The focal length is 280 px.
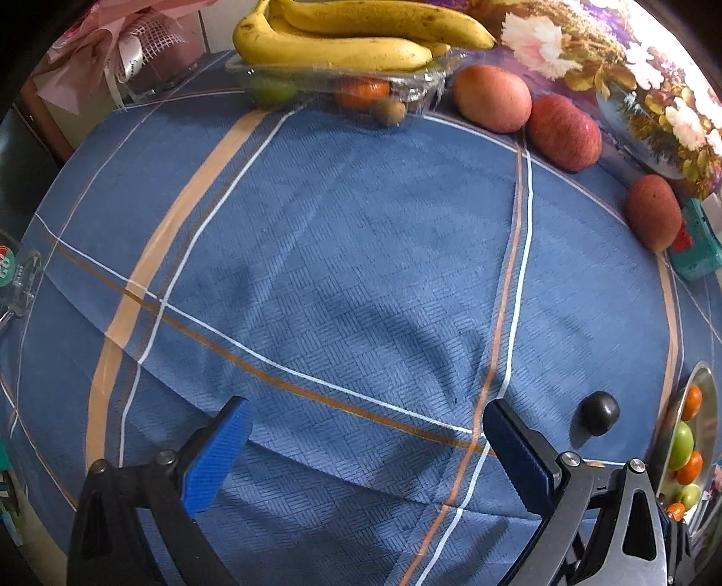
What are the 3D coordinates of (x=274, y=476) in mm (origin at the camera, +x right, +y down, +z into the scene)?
(-45, 79, 115)

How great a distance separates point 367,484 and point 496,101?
277 mm

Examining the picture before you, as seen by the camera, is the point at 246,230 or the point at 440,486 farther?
the point at 246,230

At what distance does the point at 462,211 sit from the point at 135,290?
219 millimetres

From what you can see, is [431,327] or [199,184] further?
[199,184]

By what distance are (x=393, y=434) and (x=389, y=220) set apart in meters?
0.115

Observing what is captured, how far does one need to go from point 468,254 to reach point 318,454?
0.440ft

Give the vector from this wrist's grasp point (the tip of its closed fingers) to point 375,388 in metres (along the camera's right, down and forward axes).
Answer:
(0.005, -0.001, -0.002)

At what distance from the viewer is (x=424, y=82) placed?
0.423ft

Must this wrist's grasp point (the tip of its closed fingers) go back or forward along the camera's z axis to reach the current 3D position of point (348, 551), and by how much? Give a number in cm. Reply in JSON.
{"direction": "back", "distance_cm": 2.5}

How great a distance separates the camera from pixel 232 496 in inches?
4.32

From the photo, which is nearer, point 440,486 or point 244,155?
point 440,486

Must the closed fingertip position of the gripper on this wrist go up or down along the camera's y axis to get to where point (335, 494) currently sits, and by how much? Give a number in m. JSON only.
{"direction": "down", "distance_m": 0.051}

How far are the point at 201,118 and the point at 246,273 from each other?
0.199 m

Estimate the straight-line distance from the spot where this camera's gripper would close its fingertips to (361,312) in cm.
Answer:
3.8

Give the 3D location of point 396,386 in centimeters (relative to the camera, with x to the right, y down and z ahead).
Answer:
(1.5, 3.4, 13.0)

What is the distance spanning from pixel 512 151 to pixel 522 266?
0.377 feet

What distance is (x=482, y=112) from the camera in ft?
0.552

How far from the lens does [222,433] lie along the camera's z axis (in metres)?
0.082

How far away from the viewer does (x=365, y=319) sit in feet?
0.451

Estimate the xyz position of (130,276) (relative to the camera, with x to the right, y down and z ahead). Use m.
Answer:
(-0.161, -0.027, 0.138)

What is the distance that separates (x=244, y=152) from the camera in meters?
0.166

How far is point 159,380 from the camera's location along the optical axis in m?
0.123

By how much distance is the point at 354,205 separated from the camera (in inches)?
6.08

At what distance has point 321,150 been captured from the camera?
0.167 meters
